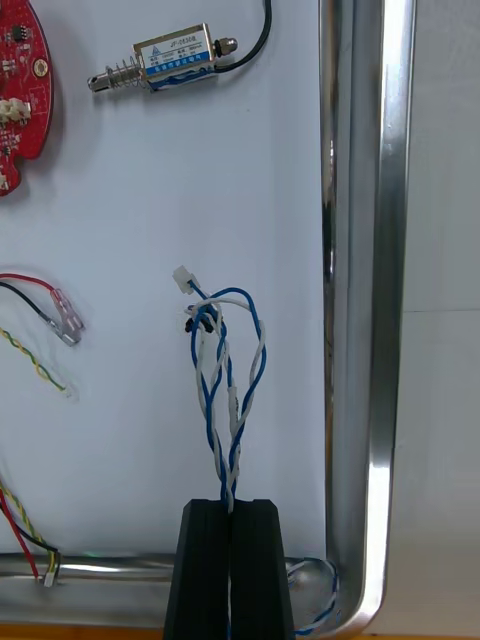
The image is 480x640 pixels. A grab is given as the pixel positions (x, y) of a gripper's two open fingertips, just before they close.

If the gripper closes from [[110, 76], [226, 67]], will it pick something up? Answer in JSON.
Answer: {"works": false, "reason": "too_narrow"}

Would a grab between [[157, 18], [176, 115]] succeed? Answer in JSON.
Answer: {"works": true}

